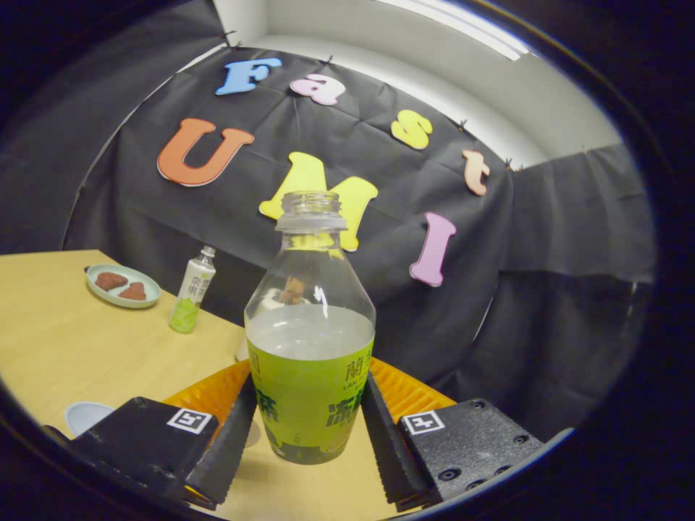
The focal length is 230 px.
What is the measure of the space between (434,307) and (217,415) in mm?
910

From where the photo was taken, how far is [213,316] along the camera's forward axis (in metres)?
0.604

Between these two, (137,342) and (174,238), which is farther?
(174,238)

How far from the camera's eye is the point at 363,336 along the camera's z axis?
93 millimetres

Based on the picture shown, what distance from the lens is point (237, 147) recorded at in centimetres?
64.2

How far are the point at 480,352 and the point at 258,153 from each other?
1.254 m

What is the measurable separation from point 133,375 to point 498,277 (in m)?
1.280

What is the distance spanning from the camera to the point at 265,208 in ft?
2.230

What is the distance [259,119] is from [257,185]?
0.330 m

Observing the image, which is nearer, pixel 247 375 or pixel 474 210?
pixel 247 375

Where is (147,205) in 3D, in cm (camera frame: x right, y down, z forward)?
(-63.5, -21.4, 52.5)

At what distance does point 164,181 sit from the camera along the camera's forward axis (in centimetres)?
54.7

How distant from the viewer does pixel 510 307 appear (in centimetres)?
80.7

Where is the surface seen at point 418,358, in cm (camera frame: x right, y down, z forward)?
(30.6, 45.6, 85.4)

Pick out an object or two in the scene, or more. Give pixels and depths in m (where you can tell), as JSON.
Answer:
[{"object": "ribbed orange coaster", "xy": [415, 394], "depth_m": 0.090}, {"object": "light green plate", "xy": [124, 285], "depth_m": 0.383}, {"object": "cup", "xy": [87, 417]}, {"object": "clear bottle", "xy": [308, 341]}, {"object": "wooden table", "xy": [61, 341]}]

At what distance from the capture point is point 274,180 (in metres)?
0.693

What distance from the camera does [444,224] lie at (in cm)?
88.7

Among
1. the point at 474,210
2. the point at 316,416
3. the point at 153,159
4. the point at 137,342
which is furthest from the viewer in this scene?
the point at 474,210
